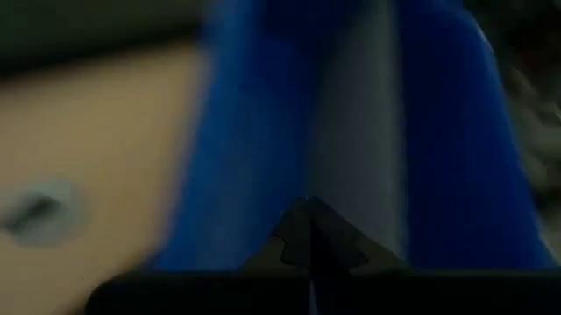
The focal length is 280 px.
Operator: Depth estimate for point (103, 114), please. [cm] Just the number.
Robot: 33.5
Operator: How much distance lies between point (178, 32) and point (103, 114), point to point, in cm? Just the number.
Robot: 16.3
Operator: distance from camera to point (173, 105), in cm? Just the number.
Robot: 37.7
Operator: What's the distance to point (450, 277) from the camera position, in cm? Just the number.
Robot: 3.5
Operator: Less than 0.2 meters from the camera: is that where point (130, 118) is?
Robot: Nope.
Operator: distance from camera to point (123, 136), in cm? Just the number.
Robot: 34.0
